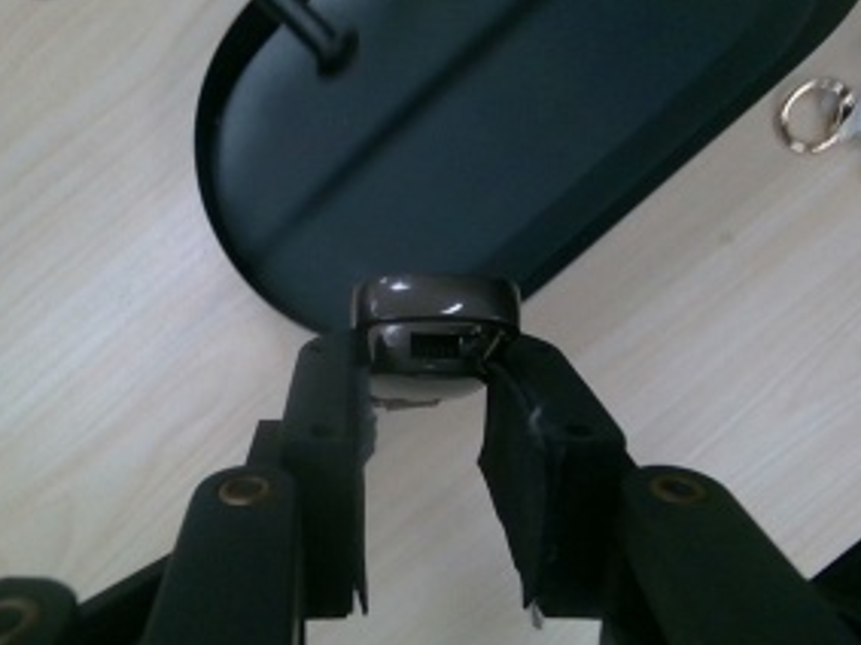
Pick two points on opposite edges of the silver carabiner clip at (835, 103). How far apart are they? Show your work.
Physical span ~ 2.7 cm
Edge pixels: (835, 80), (835, 144)
Apparent span = 144 - 80 = 64 px
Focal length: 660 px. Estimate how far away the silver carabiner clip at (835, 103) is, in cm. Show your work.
Depth = focal length * physical span / apparent span = 660 * 2.7 / 64 = 27.8 cm
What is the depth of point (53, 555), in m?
0.292
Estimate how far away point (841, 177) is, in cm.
28.1
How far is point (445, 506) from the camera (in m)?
0.293
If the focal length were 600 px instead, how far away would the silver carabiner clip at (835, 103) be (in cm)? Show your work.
Depth = focal length * physical span / apparent span = 600 * 2.7 / 64 = 25.3 cm
